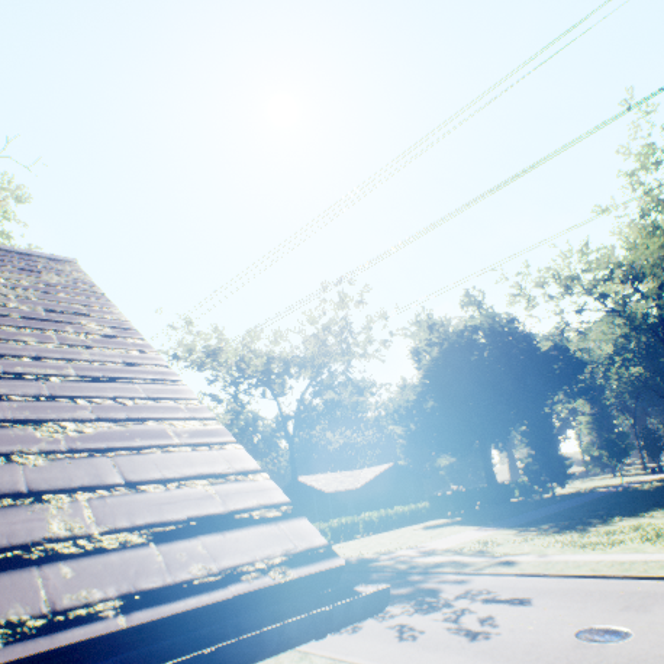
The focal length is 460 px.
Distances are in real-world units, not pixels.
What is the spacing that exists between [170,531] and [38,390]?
61.7 inches

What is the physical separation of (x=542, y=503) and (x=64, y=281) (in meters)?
48.9

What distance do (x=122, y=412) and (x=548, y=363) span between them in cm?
5642

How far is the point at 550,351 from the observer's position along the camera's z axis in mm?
54374

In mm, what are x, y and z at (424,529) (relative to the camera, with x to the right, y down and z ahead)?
(7826, 16941, 37489)

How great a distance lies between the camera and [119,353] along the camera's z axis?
4.01 metres

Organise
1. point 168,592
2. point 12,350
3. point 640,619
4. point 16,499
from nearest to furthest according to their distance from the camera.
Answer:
point 168,592
point 16,499
point 12,350
point 640,619

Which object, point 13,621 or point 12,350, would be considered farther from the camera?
point 12,350

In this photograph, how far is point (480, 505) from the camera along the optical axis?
5193cm

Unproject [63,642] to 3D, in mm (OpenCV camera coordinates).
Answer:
(-840, 977, 1363)

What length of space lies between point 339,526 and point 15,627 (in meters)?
42.0

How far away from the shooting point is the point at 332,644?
11.6 meters

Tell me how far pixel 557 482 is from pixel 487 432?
1175 centimetres

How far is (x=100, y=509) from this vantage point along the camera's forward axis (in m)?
2.01

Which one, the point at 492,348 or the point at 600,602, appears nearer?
the point at 600,602

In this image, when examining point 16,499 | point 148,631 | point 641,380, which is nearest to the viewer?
point 148,631

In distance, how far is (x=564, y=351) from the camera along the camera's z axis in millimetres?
52947

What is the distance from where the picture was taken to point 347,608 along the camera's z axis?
1.81 metres

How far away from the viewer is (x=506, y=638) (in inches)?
394

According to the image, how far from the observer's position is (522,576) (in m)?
15.8

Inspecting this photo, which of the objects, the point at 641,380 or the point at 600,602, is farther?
the point at 641,380

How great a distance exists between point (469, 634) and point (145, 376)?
11.2 metres

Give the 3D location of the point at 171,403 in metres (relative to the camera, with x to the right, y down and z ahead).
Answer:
(-1.14, 0.54, 3.30)
